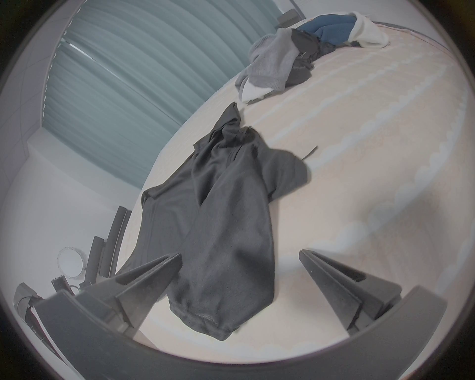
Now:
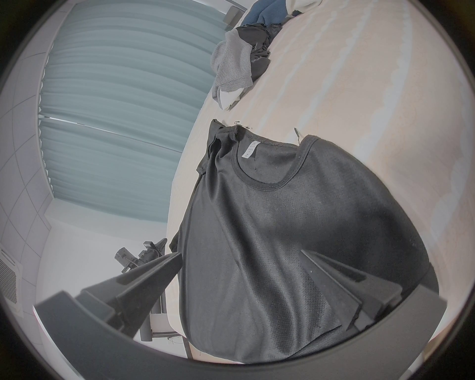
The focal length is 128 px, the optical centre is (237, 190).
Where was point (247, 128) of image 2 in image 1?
[259, 133]
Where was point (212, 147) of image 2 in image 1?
[216, 134]
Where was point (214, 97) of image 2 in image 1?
[237, 85]
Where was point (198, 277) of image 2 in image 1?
hidden
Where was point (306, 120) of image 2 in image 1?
[331, 155]
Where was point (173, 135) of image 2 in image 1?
[179, 105]
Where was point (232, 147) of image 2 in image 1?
[235, 146]
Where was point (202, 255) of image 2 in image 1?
[166, 245]
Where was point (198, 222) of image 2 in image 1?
[171, 207]
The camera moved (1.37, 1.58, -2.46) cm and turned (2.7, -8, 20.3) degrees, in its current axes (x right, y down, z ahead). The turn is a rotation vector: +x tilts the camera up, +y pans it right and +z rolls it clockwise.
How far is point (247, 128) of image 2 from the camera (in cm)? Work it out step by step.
In image 1: (259, 133)
Lens distortion: small
With the camera's turn undone = (259, 133) rotated by (-2.7, 8, -20.3) degrees = (256, 132)
Parallax in x = 256 - 247 = 9 px, too small to triangulate
Depth ~ 22.0 cm
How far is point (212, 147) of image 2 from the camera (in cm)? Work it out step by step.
In image 1: (216, 134)
Lens distortion: small
With the camera's turn undone = (216, 134) rotated by (-2.7, 8, -20.3) degrees = (218, 149)
Parallax in x = 218 - 212 = 6 px, too small to triangulate
Depth ~ 29.5 cm
